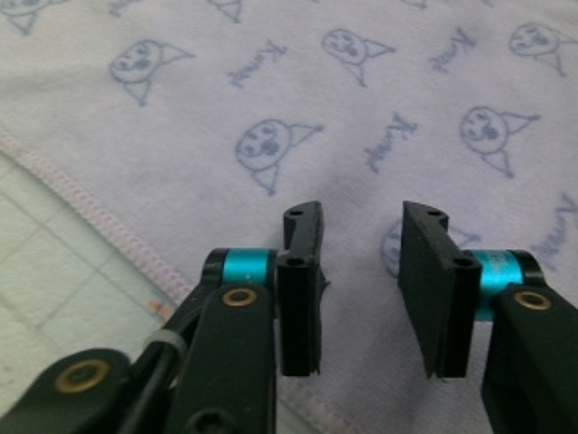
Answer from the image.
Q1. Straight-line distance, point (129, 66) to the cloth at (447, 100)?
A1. 118 millimeters

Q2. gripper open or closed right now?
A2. The gripper is open, with a gap between its jaws.

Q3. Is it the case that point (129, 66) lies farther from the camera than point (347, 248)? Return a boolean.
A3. true

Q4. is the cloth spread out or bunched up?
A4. spread out flat

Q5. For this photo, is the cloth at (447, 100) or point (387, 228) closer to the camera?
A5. point (387, 228)

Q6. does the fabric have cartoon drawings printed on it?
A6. yes, blue line drawings

